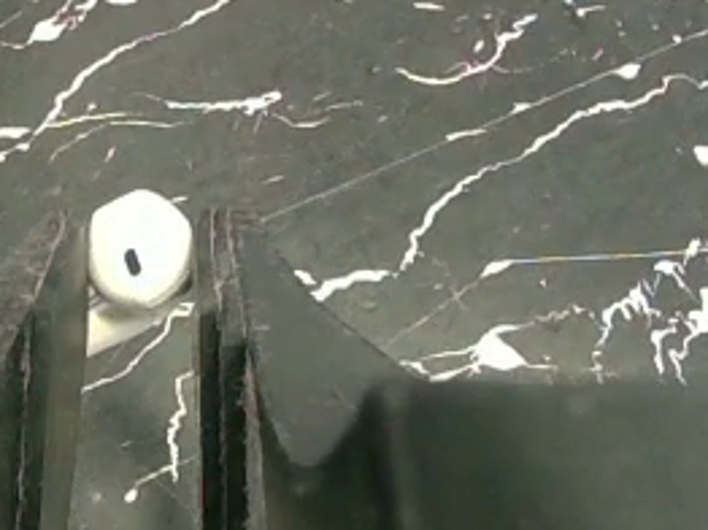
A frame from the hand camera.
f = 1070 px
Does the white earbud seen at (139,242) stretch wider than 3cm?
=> no
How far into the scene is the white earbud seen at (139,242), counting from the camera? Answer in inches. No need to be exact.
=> 6
